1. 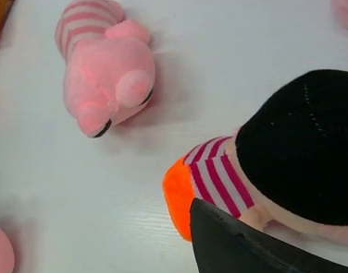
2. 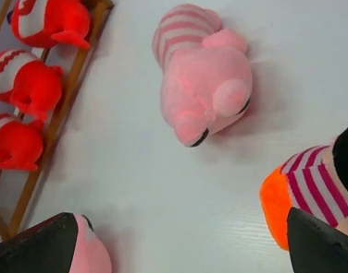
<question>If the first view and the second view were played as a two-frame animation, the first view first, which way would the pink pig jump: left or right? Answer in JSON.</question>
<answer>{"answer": "right"}</answer>
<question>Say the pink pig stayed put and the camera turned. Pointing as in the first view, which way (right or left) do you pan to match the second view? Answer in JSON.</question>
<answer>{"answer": "left"}</answer>
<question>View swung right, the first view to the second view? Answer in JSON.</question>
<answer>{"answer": "no"}</answer>
